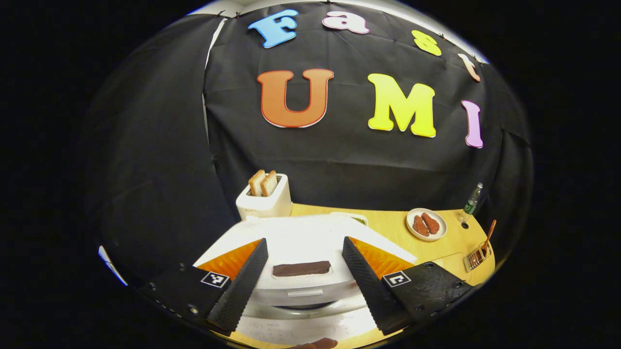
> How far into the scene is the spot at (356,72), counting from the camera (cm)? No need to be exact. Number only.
48
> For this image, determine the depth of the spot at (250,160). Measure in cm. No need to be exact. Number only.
64
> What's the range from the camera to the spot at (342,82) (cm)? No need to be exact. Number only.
51
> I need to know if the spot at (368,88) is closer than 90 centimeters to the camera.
yes
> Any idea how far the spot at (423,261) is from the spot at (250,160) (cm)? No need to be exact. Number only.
79
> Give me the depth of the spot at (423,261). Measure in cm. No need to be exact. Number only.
31
